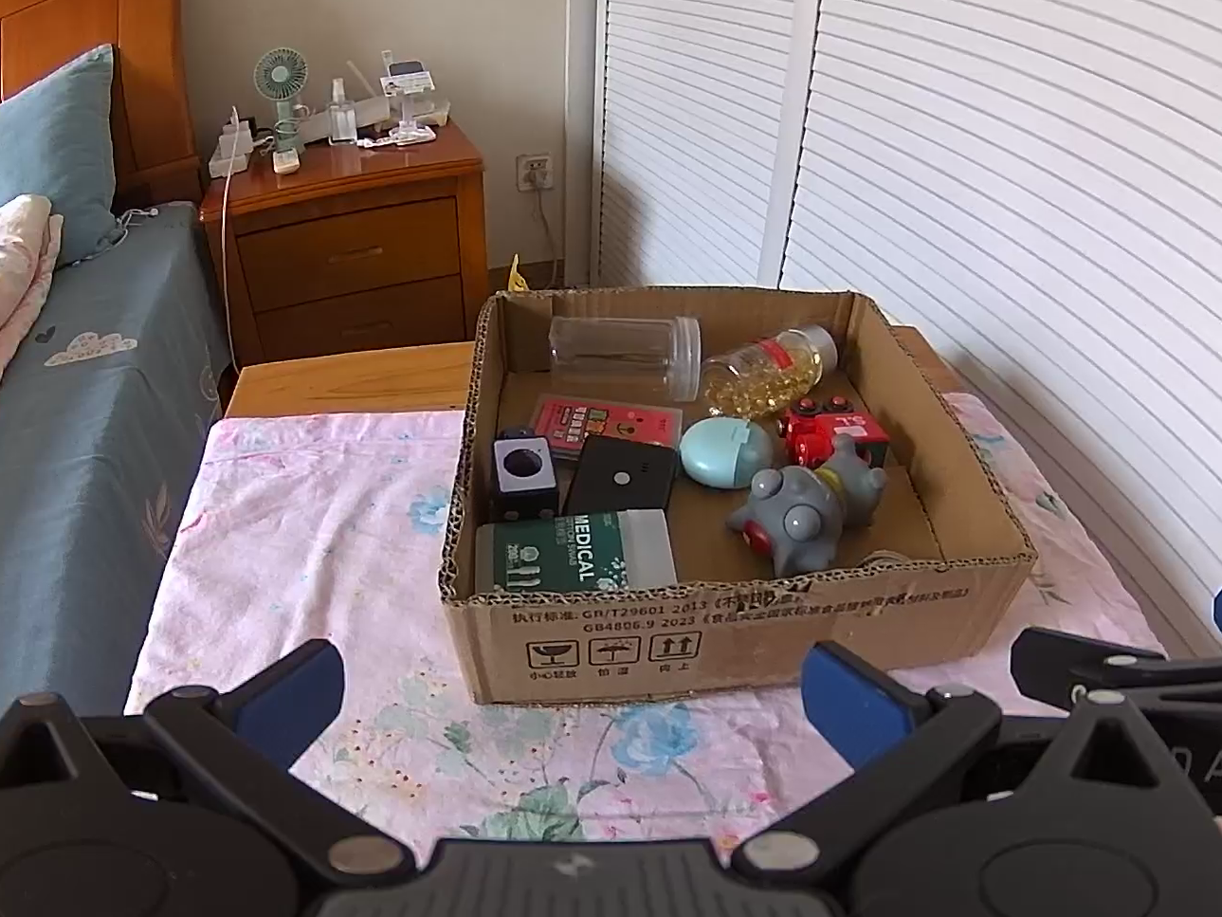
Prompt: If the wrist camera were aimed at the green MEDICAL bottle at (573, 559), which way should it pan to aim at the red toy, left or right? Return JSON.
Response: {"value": "right"}

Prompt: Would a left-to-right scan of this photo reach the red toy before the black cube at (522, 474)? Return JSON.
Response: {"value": "no"}

